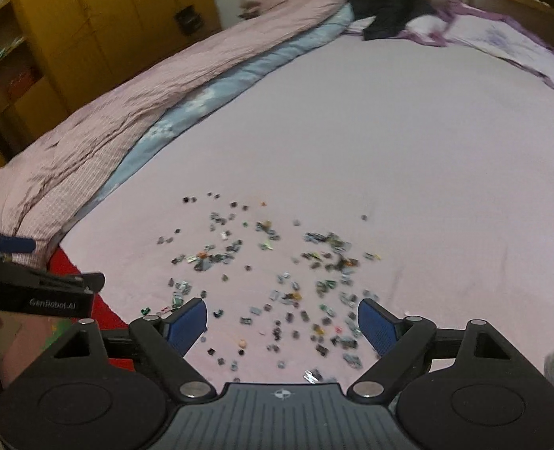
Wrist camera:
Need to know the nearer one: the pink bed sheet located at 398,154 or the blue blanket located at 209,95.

The pink bed sheet is in front.

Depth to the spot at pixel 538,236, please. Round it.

Approximately 0.40 meters.

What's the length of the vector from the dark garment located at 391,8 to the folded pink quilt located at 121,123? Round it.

1.39 meters

